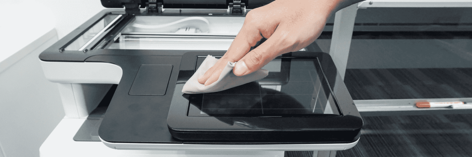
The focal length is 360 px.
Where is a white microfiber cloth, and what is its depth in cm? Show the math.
Location: (222, 79)
Endpoints: (183, 85), (267, 73)
Apparent span = sqrt((267 - 183)**2 + (85 - 73)**2) = 85 px
Actual span ~ 12.1 cm
Depth = focal length * actual span / apparent span = 360 * 12.1 / 85 = 51.2 cm
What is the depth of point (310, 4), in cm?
49.7
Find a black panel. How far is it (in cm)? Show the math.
Location: (264, 124)
Endpoints: (168, 114), (358, 112)
Apparent span = sqrt((358 - 168)**2 + (114 - 112)**2) = 190 px
Actual span ~ 24.4 cm
Depth = focal length * actual span / apparent span = 360 * 24.4 / 190 = 46.2 cm
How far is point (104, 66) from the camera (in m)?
0.639
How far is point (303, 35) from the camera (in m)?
0.480
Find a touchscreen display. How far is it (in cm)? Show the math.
Location: (271, 94)
Endpoints: (189, 103), (328, 86)
Apparent span = sqrt((328 - 189)**2 + (103 - 86)**2) = 140 px
Actual span ~ 20.7 cm
Depth = focal length * actual span / apparent span = 360 * 20.7 / 140 = 53.2 cm
